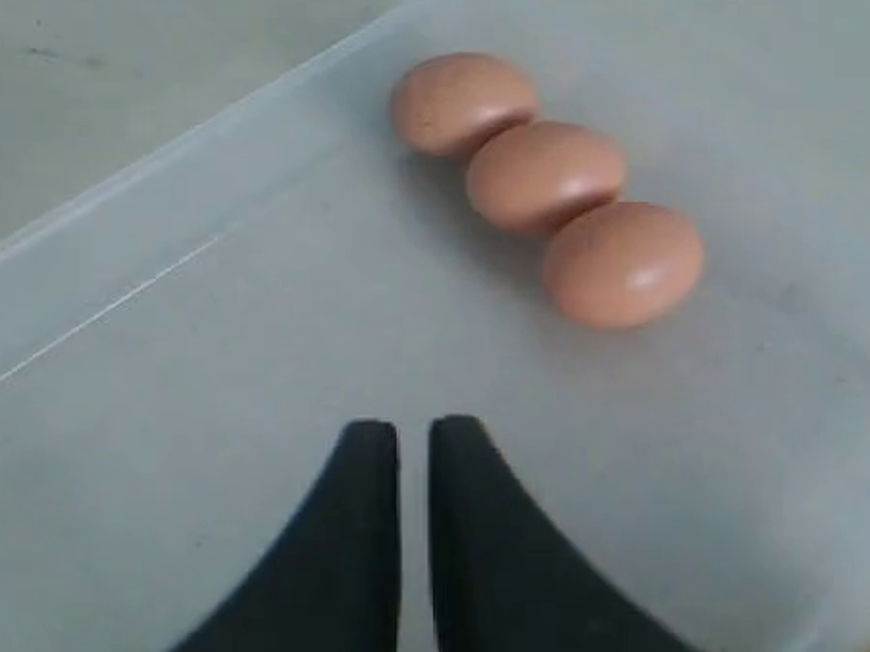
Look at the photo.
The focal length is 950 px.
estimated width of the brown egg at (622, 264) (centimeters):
5.4
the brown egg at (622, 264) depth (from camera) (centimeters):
31.6
